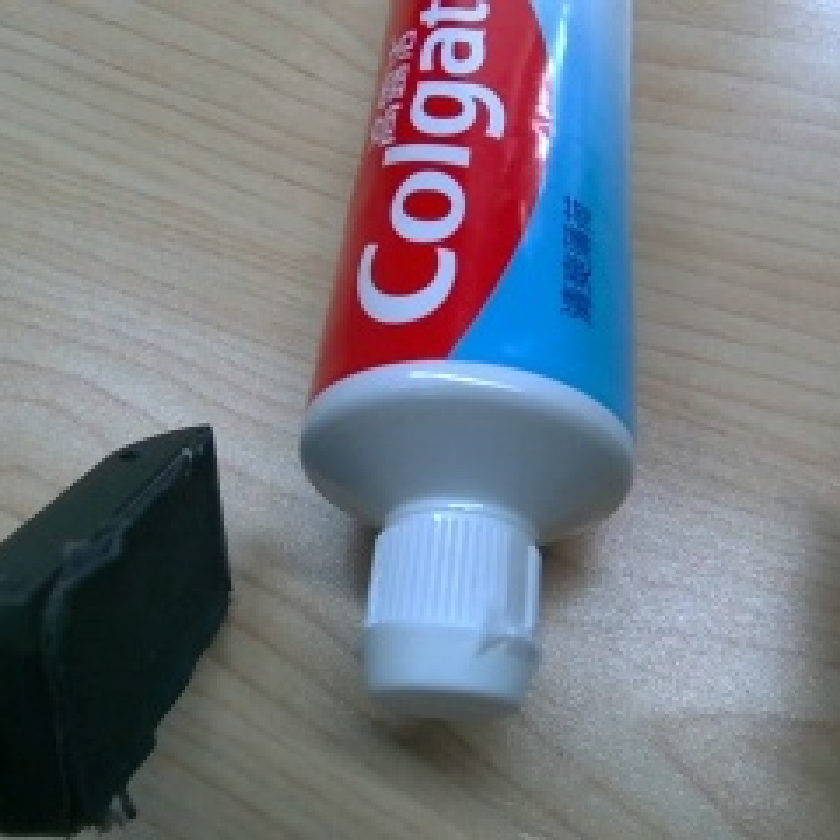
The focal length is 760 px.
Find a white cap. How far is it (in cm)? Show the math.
Location: (453, 575)
Edge pixels: (453, 512), (453, 715)
Span in pixels = 715 - 512 = 203 px
True span ≈ 1.9 cm
Distance = focal length × true span / span in pixels = 760 × 1.9 / 203 = 7.1 cm
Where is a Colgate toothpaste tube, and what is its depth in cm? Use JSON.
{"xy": [470, 411], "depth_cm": 7.3}
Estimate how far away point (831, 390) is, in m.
0.114
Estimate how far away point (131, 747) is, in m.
0.067
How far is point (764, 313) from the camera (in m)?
0.121
